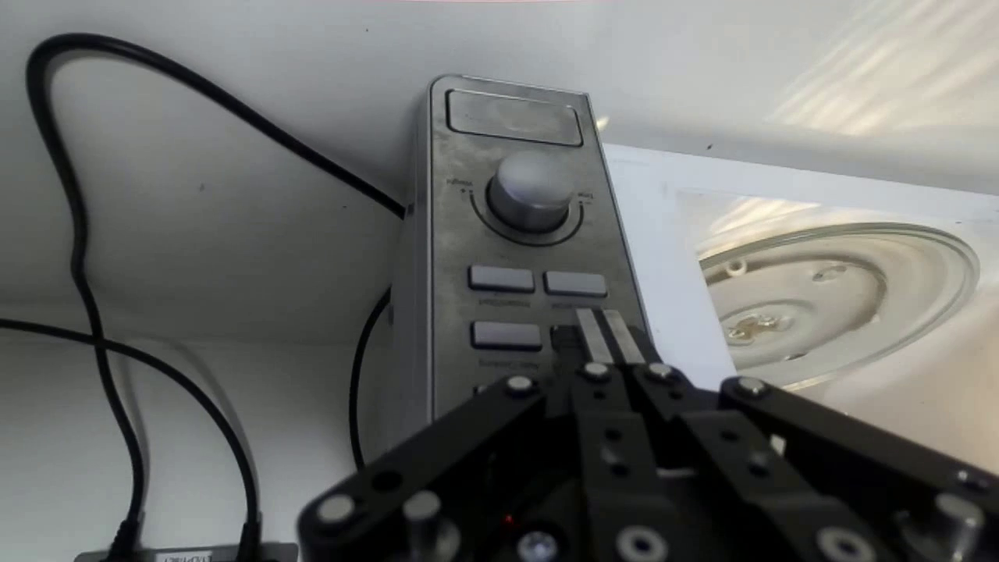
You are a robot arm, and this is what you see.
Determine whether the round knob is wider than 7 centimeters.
Nope.

